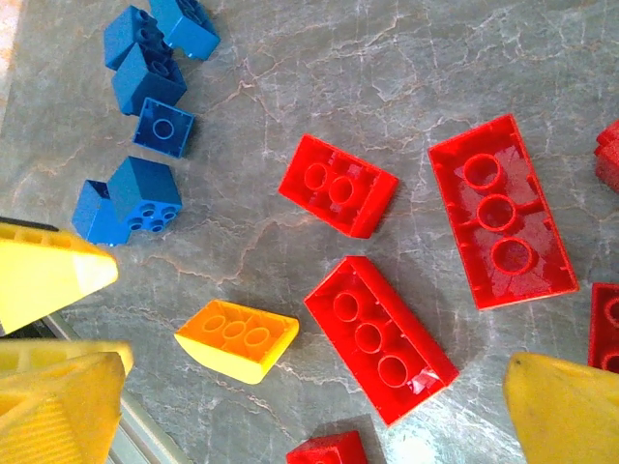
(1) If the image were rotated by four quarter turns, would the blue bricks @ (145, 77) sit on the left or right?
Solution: Left.
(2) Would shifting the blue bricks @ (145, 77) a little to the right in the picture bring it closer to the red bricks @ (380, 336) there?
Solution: Yes.
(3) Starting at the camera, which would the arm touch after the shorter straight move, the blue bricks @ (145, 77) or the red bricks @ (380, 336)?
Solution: The red bricks.
